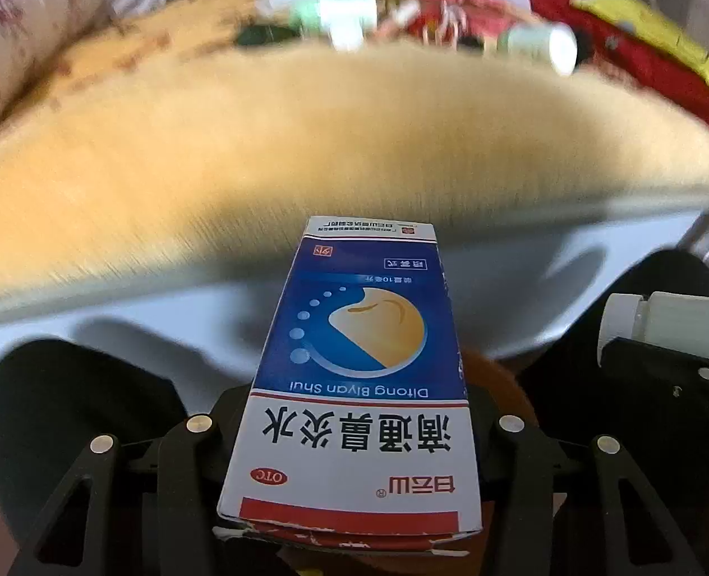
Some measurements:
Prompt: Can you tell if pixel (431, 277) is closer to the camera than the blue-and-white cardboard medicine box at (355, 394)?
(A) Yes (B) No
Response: (B)

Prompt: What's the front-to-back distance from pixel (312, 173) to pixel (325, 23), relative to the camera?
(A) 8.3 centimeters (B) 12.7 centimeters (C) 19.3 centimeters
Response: (B)

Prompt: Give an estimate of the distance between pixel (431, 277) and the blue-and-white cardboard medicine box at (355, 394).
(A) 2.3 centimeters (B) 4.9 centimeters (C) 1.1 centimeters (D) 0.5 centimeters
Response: (B)

